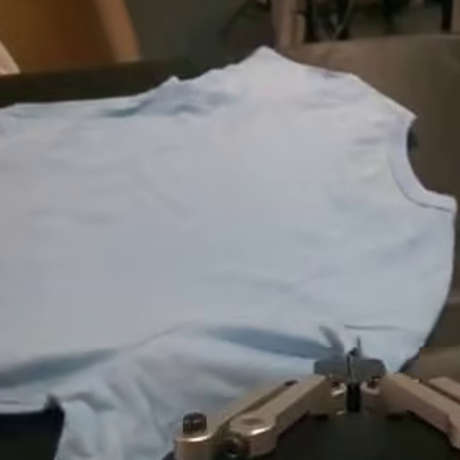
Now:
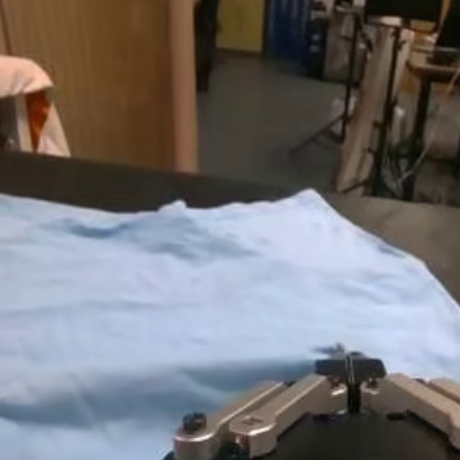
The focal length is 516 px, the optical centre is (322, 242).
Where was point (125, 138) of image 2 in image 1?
[61, 54]
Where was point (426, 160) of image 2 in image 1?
[355, 10]
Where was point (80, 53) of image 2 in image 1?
out of view
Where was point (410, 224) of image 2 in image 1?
[345, 56]
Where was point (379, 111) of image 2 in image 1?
out of view
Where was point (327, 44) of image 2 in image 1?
out of view
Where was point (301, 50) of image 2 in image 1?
out of view
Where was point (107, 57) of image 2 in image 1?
out of view
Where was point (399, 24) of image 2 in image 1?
out of view
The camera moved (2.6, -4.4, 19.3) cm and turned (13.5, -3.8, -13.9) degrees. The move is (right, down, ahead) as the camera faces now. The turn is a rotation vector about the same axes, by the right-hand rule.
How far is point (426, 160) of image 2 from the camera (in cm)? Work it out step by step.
Same point in image 1: (355, 10)
Lens distortion: small
With the camera's turn undone = (355, 10) rotated by (-13.5, 3.8, 13.9) degrees = (423, 159)
Disparity in x = 423 - 426 = -3 px, too small to triangulate
Estimated depth ≈ 355.1 cm
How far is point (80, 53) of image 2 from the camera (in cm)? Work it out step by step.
Same point in image 1: out of view, so can't triangulate
Estimated depth ≈ 170.3 cm
